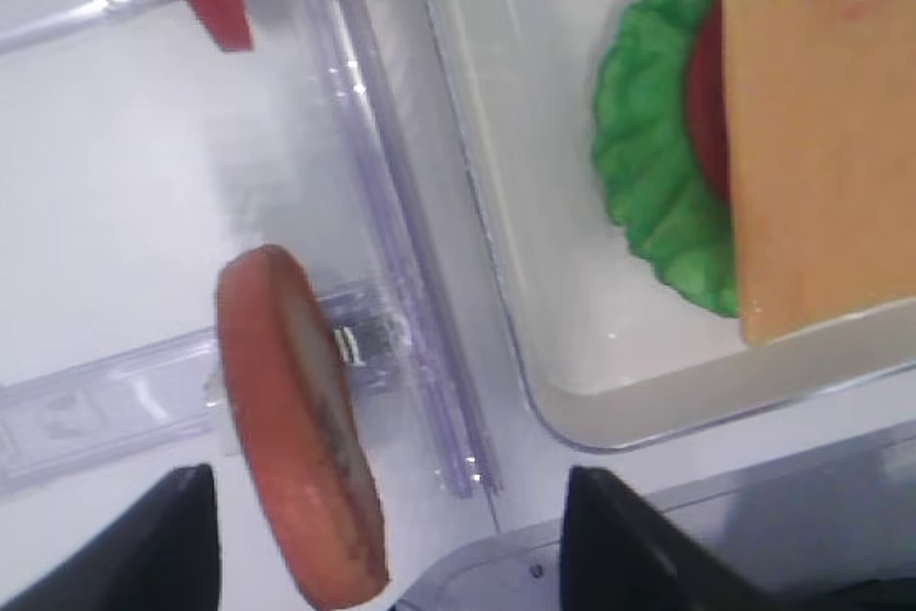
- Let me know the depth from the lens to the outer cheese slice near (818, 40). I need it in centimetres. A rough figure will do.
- Roughly 20 cm.
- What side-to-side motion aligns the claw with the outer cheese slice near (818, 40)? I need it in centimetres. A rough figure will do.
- That's 10 cm right.
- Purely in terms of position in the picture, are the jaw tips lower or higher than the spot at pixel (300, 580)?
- The jaw tips are higher in the picture.
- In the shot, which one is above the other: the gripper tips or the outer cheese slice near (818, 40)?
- The outer cheese slice near (818, 40) appears above the gripper tips in the shot.
